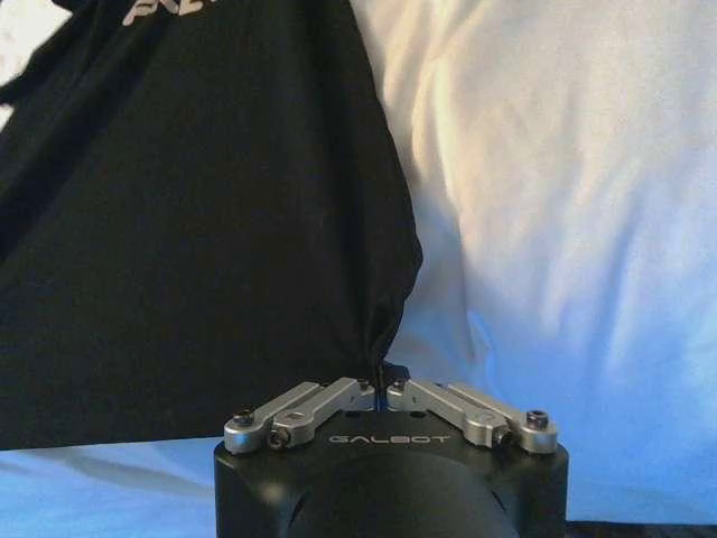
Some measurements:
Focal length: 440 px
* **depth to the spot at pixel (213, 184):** 32.8 cm
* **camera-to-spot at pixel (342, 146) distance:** 29.5 cm
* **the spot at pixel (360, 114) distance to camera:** 29.9 cm
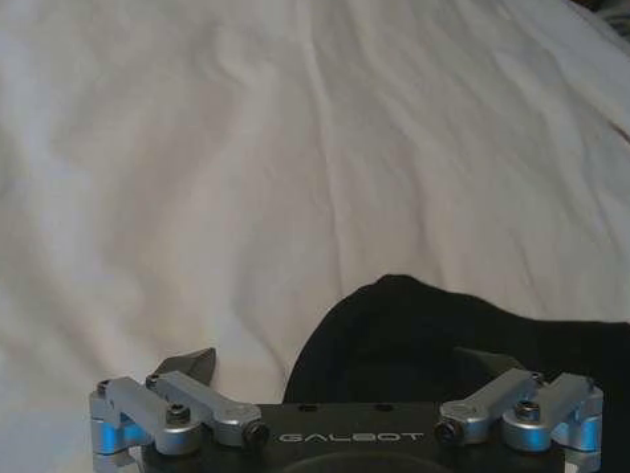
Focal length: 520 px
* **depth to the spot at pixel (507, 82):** 73.0 cm
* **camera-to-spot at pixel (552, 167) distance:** 58.9 cm
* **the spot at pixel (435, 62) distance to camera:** 63.1 cm
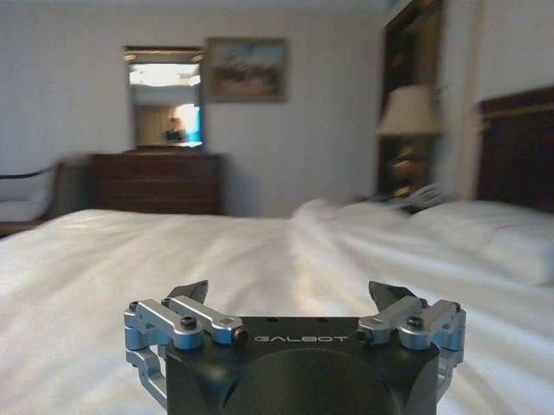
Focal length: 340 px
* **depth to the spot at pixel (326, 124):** 345.3 cm
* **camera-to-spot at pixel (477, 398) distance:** 34.5 cm
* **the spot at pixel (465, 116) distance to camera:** 197.9 cm
